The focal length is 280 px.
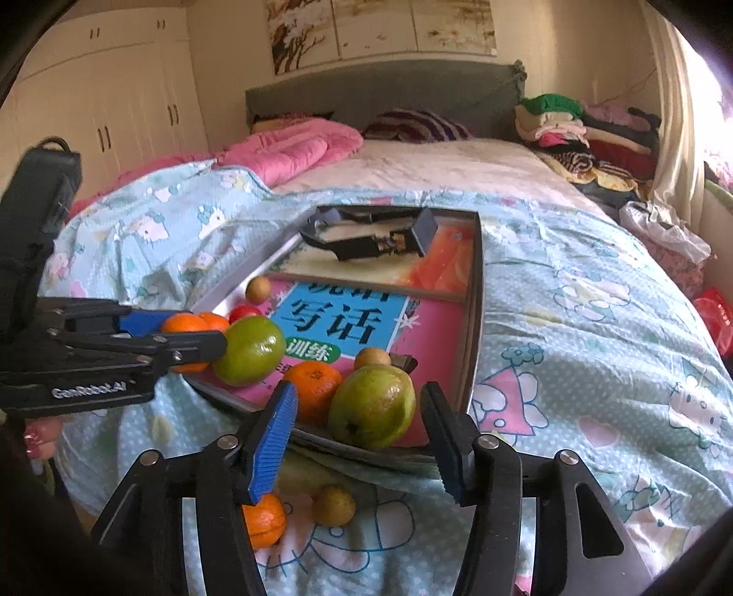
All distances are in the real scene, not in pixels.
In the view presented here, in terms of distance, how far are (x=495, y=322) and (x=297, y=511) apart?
189 millimetres

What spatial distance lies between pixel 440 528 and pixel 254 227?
454 millimetres

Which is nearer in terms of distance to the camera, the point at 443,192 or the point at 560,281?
the point at 560,281

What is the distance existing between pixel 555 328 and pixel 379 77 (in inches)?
83.50

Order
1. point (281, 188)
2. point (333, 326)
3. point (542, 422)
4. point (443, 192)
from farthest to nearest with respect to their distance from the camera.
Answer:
point (281, 188), point (443, 192), point (333, 326), point (542, 422)

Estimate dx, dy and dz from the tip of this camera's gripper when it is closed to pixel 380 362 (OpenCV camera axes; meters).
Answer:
(0.010, -0.008, 0.035)

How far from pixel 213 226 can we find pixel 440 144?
45.03 inches

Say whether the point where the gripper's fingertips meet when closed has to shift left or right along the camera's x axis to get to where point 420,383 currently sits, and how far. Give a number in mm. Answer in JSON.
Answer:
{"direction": "right", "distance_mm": 35}

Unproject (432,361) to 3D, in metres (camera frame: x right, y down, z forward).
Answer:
(0.047, 0.032, 0.184)

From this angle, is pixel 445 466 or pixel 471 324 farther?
pixel 471 324

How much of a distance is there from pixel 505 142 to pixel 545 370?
1.613 m

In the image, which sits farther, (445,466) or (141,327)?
(141,327)

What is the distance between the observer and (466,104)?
55.43 inches

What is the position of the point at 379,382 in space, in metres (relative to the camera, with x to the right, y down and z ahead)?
(0.008, 0.032, 0.129)

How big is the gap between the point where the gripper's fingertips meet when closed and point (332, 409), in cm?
1.8

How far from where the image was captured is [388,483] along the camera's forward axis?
0.385ft

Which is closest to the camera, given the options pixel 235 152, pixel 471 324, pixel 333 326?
pixel 471 324

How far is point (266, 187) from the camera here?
0.587 m

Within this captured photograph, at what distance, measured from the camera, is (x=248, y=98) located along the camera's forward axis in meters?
1.761

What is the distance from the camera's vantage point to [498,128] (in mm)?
1421

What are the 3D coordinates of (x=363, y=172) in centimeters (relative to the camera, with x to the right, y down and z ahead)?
(0.3, -37.8, 69.2)

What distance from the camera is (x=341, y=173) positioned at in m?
0.709

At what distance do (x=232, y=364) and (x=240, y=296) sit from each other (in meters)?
0.126

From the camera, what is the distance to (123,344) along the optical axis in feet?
0.309

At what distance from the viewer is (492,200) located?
420 mm

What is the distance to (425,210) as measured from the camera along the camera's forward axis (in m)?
0.305

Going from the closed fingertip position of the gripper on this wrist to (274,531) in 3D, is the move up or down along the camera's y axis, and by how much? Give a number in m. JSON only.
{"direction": "down", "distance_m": 0.071}
